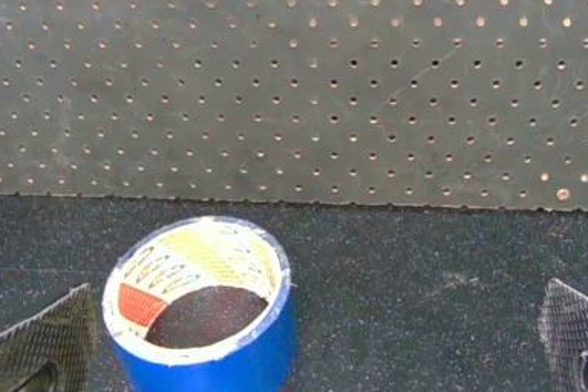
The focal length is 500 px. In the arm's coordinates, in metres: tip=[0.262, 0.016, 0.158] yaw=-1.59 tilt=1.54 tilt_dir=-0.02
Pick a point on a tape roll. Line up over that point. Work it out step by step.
Tape roll: at (202, 311)
Spot straight below the gripper: below the image
Gap right in the image ~ -0.072 m
Gap up in the image ~ 0.122 m
Image right, in the arm's axes = (cos(yaw), sin(yaw)) = (cos(-1.59), sin(-1.59)) = (-0.019, -1.000)
Image up, in the arm's axes = (-sin(yaw), cos(yaw)) = (1.000, -0.019)
Move = gap right * image right + gap up * image up = -0.072 * (-0.019, -1.000) + 0.122 * (1.000, -0.019) = (0.123, 0.070) m
Goal = tip + move = (0.262, 0.016) + (0.123, 0.070) = (0.385, 0.086) m
Distance to move = sqrt(0.123**2 + 0.070**2) = 0.142 m
Lined up already (within 0.02 m)? 0.142 >= 0.02, so no
